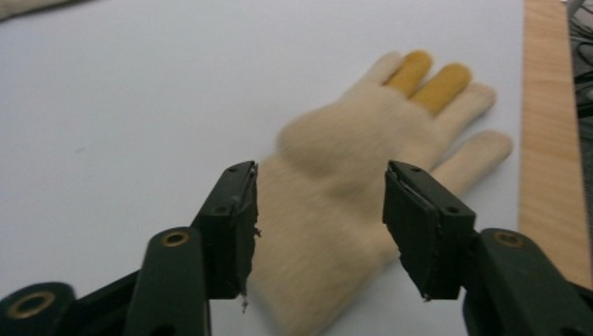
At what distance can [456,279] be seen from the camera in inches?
2.81

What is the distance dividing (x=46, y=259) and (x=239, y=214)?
0.138 metres

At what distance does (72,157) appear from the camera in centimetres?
18.1

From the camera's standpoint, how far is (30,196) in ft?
0.549

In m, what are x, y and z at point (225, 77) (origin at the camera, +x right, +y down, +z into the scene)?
(-0.050, -0.065, 0.218)

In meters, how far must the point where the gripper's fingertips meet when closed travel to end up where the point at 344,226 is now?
0.030

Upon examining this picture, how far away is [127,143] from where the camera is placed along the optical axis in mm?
186

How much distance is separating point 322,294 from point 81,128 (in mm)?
182

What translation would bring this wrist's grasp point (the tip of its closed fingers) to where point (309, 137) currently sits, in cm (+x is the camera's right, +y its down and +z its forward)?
(-0.2, -2.1, 3.5)

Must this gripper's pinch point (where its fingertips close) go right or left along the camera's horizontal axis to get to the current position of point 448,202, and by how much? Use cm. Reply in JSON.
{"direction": "right", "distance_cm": 2.8}

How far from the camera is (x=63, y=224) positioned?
15.8 cm

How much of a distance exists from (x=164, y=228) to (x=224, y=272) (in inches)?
3.92

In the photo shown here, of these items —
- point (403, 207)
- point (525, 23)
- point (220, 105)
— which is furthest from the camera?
point (525, 23)

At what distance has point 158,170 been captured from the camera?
0.577 ft

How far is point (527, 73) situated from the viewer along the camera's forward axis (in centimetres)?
22.0

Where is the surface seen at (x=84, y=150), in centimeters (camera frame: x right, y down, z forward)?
(-12.9, -1.0, 18.4)

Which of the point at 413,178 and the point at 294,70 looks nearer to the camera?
the point at 413,178

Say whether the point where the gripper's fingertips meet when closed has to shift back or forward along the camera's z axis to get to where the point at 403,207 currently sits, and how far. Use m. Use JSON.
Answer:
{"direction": "back", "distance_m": 0.027}

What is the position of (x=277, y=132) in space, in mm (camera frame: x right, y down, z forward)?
(-11, -22, 190)

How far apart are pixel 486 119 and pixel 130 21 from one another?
0.290m

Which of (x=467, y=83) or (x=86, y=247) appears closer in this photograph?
(x=86, y=247)

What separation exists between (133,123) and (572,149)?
0.273m

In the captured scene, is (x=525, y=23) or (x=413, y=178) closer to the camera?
(x=413, y=178)

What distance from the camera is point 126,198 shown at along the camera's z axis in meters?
0.167

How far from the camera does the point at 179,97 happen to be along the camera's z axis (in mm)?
208

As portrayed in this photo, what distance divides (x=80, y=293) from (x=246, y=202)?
0.387 feet

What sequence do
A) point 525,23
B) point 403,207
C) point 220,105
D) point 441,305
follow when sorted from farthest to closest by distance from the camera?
point 525,23 > point 220,105 > point 441,305 > point 403,207
